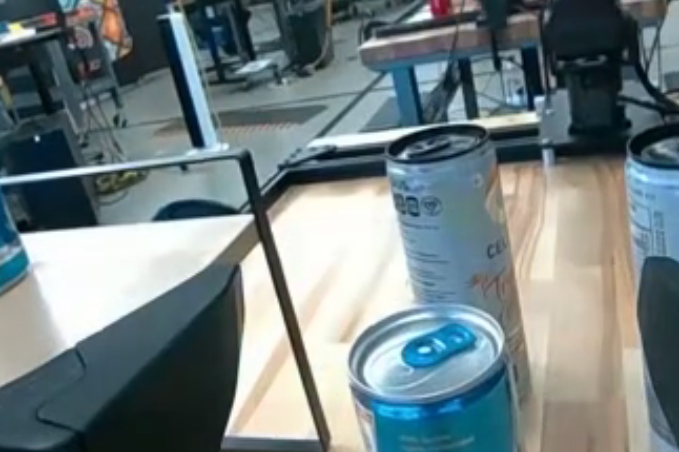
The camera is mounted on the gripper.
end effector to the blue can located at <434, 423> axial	2.7 inches
